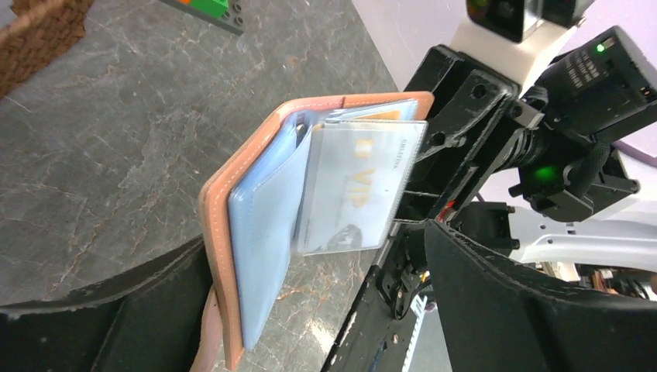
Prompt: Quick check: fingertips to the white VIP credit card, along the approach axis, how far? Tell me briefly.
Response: 1.8cm ahead.

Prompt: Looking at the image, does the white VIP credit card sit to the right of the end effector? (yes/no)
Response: yes

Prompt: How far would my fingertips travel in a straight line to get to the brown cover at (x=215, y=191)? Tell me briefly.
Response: 7.3cm away.

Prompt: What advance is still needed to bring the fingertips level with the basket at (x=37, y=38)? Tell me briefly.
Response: That'd be 9.2cm.

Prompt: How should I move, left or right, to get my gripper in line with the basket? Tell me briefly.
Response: I'd say left.

